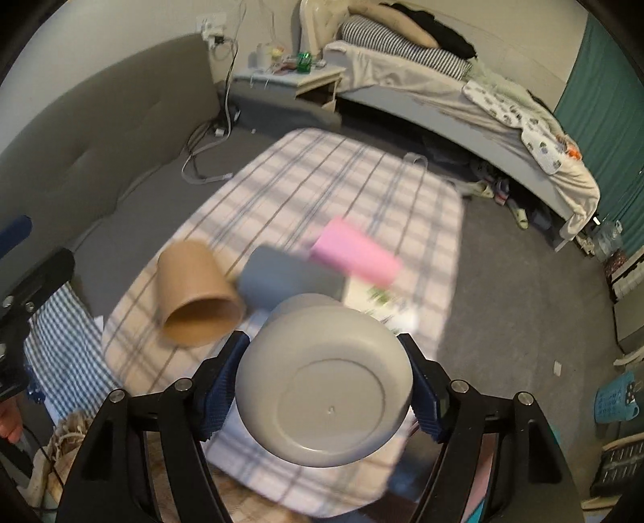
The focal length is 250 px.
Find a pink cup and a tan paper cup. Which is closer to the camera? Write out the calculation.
Pink cup: at (356, 256), depth ≈ 26.5 cm
Tan paper cup: at (195, 294), depth ≈ 19.3 cm
Depths: 19.3 < 26.5
Answer: tan paper cup
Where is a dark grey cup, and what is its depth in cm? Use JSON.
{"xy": [288, 280], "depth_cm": 23.1}
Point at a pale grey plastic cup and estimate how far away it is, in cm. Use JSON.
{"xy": [324, 396], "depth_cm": 7.6}
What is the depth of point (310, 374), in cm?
7.5
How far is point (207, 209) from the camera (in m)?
0.354
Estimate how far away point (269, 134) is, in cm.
83.0
